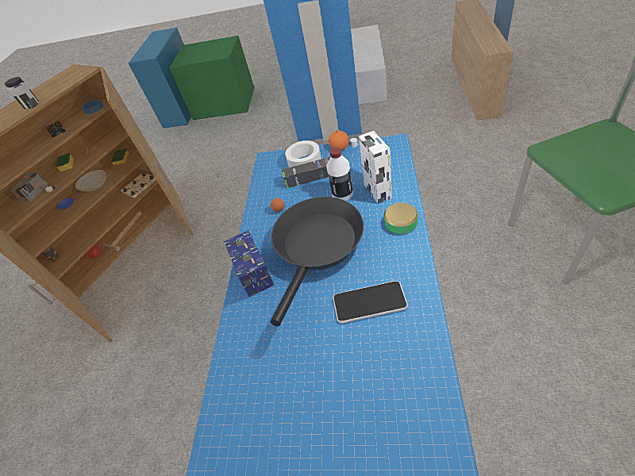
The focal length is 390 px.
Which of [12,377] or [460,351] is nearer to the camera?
[460,351]

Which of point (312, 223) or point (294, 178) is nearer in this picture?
point (312, 223)

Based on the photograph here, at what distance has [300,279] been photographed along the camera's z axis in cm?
90.5

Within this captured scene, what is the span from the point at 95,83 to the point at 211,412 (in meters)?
1.97

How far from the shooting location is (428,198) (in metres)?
2.19

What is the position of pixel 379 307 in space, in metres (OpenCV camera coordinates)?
(0.135, 0.153, 0.866)

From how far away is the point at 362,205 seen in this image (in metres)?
1.10

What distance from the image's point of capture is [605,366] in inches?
57.60

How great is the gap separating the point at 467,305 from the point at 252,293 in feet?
3.72

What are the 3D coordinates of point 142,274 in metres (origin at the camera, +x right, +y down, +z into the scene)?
(-0.971, 0.205, 2.181)

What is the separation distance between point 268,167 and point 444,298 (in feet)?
3.29

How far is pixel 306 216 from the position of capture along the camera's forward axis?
1094mm

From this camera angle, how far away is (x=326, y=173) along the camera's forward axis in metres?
1.19

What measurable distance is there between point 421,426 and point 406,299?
26.1 centimetres

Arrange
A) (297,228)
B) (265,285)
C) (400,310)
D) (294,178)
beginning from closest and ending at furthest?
(400,310), (265,285), (297,228), (294,178)

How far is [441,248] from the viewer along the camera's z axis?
1.95 m

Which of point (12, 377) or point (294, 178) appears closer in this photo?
point (294, 178)

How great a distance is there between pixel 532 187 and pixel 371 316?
1.68 metres

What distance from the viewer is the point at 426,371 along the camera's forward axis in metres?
0.76

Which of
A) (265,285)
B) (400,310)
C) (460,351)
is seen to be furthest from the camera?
(460,351)

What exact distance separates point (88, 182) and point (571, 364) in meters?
2.50

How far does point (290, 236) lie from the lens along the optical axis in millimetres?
1060

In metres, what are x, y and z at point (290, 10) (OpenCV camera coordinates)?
(-0.144, -1.235, 2.136)
